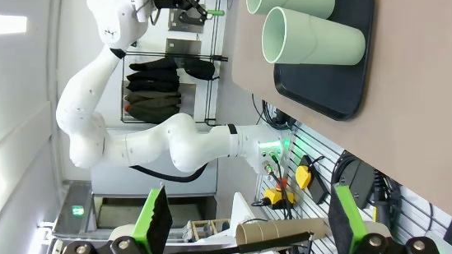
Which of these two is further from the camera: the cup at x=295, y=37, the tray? the tray
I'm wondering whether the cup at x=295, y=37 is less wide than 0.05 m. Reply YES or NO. NO
